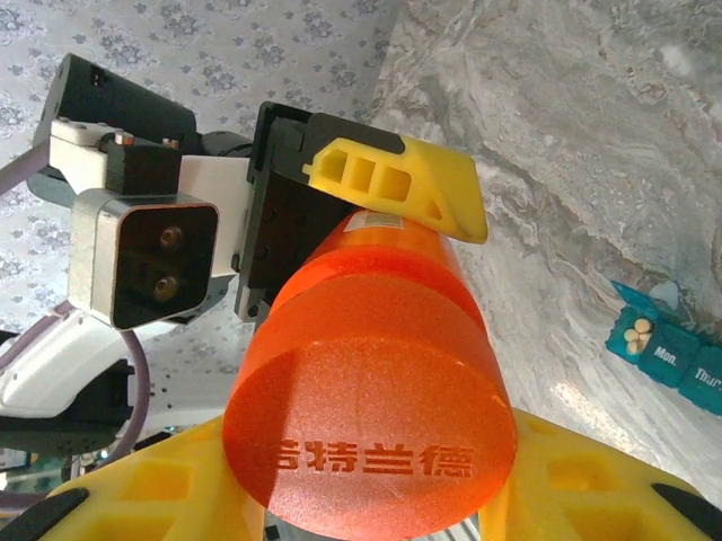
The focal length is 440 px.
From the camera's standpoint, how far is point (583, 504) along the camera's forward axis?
65 millimetres

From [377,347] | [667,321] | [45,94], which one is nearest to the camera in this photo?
[377,347]

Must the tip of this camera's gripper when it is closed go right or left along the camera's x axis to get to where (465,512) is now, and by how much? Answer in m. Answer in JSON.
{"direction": "right", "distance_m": 0.018}

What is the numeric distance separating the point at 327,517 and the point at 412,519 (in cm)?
1.6

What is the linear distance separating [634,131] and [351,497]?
0.389 meters

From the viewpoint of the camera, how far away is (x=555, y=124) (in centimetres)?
42.1

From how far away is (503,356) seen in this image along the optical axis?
457 mm

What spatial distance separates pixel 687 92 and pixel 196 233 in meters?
0.368

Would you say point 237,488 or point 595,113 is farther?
point 595,113

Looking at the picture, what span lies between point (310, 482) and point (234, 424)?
0.018 m

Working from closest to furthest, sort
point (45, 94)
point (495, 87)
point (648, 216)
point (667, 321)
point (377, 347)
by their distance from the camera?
point (377, 347)
point (667, 321)
point (648, 216)
point (495, 87)
point (45, 94)

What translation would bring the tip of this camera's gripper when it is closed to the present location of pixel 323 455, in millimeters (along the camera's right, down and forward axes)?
(-8, -3, -16)

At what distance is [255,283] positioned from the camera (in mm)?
189

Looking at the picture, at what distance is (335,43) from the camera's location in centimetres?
70.5

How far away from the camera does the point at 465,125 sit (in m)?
0.526

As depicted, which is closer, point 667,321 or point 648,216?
point 667,321

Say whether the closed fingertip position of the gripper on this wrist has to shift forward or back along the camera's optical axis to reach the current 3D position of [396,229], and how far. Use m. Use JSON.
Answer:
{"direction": "forward", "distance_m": 0.026}

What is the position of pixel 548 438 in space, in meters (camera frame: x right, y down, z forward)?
(0.034, 0.031, 0.080)

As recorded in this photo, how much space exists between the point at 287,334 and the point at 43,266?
77.7 cm

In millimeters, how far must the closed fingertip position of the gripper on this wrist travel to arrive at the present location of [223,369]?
911

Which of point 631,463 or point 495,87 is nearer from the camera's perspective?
point 631,463

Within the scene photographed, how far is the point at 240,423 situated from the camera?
2.95 inches

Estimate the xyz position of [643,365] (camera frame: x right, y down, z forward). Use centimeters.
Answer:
(20.6, 7.0, 32.0)

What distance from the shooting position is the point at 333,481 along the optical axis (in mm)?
80

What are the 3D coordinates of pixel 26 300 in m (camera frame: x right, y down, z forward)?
(-0.535, 0.047, 0.693)

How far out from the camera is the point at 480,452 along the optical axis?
0.247ft

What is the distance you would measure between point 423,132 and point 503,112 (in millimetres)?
137
